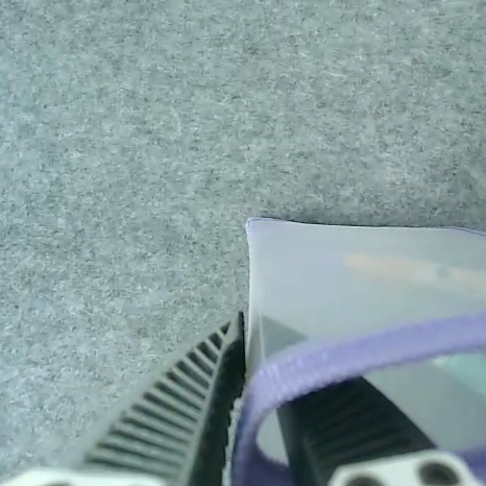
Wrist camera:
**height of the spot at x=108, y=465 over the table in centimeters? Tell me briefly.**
It's 20.4 centimetres up.

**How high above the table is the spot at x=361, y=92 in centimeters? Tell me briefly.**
Its height is 0.0 centimetres.

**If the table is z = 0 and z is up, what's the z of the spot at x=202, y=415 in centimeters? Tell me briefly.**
Its height is 19.0 centimetres.

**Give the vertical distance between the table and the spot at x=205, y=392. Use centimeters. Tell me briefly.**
Its height is 18.3 centimetres.

